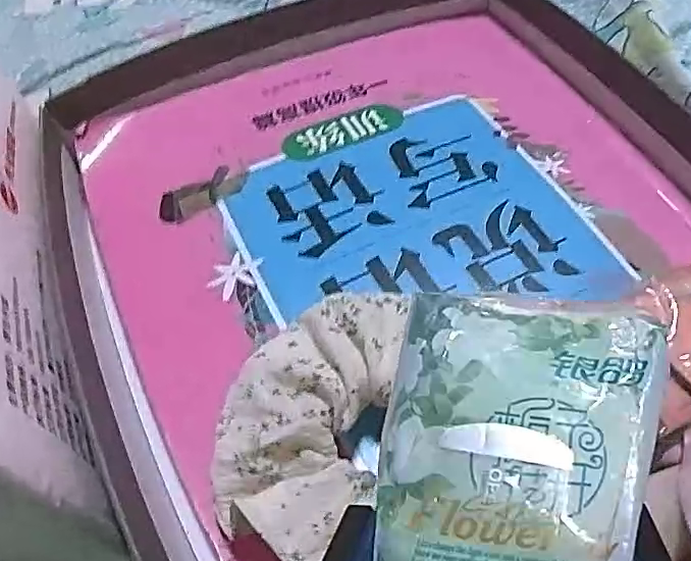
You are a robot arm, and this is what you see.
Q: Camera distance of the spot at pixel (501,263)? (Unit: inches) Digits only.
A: 8.2
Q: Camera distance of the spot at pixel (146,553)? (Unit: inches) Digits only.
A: 5.3
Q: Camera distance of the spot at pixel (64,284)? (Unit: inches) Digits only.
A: 7.5
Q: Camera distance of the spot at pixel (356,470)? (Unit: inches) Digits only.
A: 6.3
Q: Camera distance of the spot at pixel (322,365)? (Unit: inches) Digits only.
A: 6.6
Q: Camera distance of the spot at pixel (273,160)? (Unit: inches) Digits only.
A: 9.7
